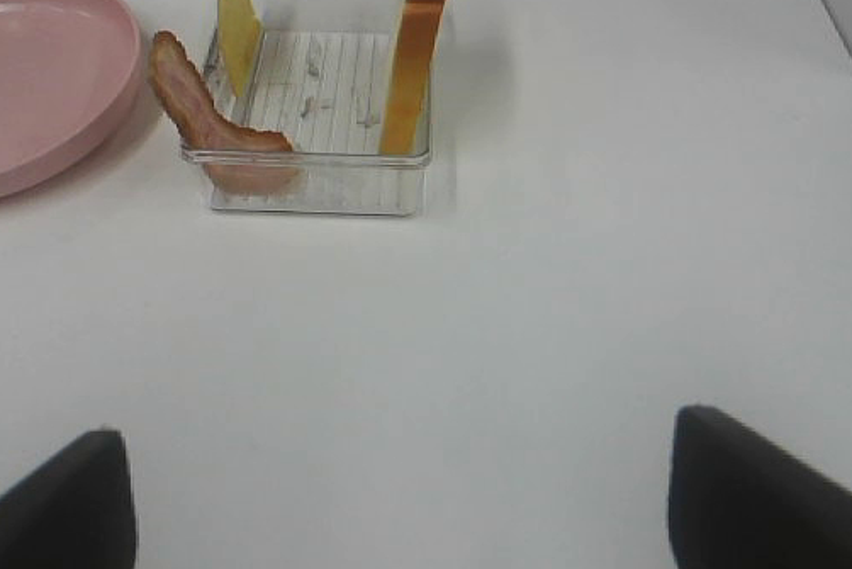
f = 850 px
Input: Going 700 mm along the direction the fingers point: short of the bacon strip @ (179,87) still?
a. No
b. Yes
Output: a.
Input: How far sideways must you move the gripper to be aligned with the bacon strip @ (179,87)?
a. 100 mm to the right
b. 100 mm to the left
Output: b.
